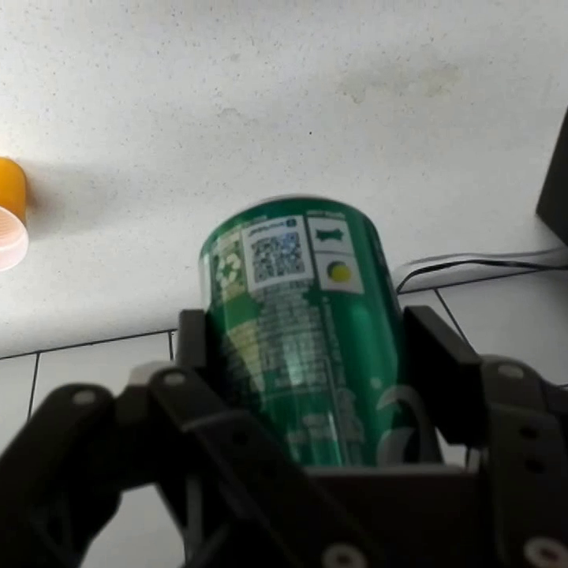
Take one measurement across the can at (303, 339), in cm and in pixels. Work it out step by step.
Physical span ≈ 4.7 cm
Endpoints: (225, 361), (399, 313)
Span in pixels = √((399 - 225)² + (361 - 313)²) = 180 px
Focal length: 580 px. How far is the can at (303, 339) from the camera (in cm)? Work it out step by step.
Depth = focal length × physical span / span in pixels = 580 × 4.7 / 180 = 15.1 cm
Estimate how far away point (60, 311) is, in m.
0.826
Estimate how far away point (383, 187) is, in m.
0.738
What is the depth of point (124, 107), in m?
0.635
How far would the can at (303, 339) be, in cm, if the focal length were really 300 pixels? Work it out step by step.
Depth = focal length × physical span / span in pixels = 300 × 4.7 / 180 = 7.8 cm
